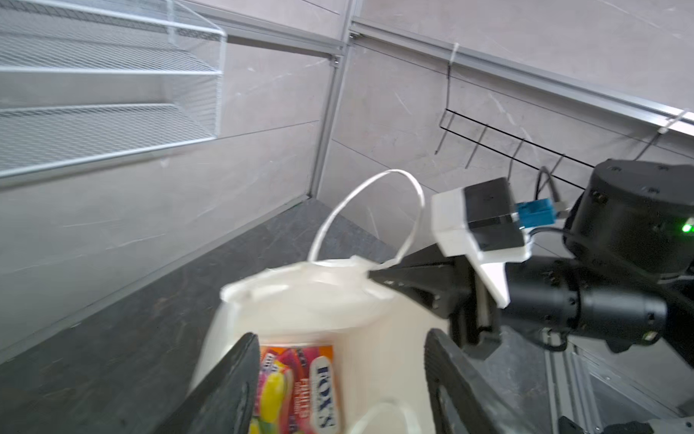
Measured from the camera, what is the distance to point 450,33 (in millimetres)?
541

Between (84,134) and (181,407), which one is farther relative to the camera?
(84,134)

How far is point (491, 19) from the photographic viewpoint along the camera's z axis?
0.499 metres

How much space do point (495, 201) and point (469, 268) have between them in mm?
78

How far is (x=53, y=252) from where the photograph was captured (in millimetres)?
357

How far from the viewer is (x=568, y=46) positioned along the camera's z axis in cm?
46.1

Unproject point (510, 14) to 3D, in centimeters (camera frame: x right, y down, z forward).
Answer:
(32.0, -37.0, 48.4)

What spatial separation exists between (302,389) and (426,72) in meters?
0.647

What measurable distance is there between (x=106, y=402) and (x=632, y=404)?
921 mm

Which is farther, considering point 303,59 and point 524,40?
point 303,59

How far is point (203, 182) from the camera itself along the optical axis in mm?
513

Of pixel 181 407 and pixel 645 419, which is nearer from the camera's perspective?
pixel 181 407

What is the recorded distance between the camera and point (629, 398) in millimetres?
555

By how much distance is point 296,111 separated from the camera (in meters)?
0.641

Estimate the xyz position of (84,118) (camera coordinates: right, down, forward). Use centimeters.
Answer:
(-30.2, -10.5, 28.2)

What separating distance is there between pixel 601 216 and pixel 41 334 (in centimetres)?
66.3

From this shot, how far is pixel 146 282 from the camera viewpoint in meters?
0.477

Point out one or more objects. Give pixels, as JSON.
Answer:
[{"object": "cord handle", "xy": [372, 207]}]
